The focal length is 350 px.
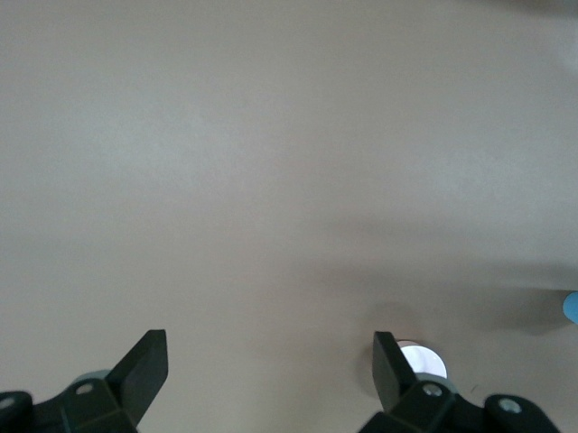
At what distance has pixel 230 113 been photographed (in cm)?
57.3

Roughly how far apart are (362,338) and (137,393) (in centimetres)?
55.0

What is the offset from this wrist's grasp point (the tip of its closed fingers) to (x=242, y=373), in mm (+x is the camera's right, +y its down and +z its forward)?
(-78, 211, 460)

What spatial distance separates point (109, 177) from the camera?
0.579 m

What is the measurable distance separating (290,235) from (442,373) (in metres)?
0.361

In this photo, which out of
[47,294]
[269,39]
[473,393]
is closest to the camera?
[269,39]

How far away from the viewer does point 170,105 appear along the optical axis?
0.569 m

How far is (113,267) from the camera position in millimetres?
596

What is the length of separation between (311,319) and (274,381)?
0.132m

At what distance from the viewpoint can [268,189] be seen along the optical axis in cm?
58.8

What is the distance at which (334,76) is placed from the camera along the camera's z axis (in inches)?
22.45

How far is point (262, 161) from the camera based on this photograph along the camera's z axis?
0.583 meters

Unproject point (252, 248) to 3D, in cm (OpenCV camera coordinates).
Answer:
(-6.7, 4.8, 59.9)

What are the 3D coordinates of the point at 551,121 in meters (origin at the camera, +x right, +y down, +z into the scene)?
(0.440, -0.168, 0.588)

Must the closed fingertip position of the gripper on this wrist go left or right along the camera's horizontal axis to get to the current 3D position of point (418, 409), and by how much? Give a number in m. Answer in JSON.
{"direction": "right", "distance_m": 0.047}

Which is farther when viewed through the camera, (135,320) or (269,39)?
(135,320)

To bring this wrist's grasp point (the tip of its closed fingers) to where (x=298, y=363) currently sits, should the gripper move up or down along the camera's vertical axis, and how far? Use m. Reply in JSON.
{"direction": "down", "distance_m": 0.193}

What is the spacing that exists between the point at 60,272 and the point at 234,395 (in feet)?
1.222

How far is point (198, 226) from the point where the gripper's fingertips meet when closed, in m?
0.456

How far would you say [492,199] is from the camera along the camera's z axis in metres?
0.600

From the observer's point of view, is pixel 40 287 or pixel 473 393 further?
pixel 473 393

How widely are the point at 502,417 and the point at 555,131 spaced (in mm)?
666

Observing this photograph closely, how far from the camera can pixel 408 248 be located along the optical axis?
0.606 m

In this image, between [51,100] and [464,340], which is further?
[464,340]

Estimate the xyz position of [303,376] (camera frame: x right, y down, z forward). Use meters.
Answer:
(0.022, 0.282, 0.628)

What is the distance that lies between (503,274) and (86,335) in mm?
743

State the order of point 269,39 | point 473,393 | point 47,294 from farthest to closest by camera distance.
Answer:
point 473,393 > point 47,294 > point 269,39
